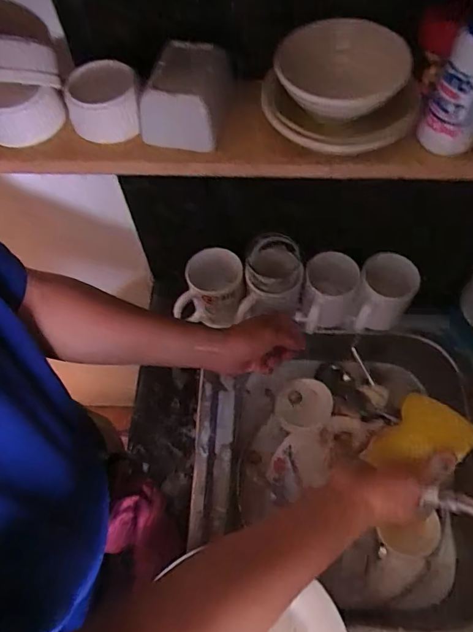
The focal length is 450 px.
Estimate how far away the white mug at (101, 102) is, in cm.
38.5
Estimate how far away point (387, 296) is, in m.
0.603
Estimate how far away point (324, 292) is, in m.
0.622
